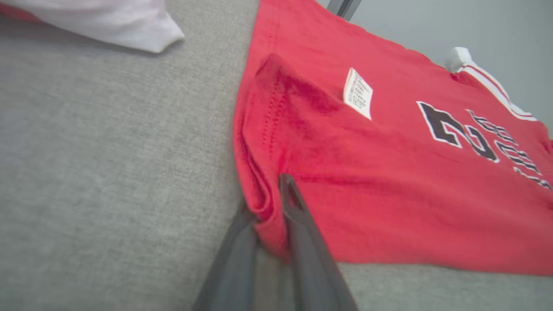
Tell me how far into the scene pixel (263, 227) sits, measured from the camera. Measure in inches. 2.9 in
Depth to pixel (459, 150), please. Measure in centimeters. 15.0 cm
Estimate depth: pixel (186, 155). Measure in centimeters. 8.9 cm
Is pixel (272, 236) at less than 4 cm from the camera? no
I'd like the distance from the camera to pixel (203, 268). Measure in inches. 2.9 in
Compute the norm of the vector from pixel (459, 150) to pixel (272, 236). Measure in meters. 0.159 m
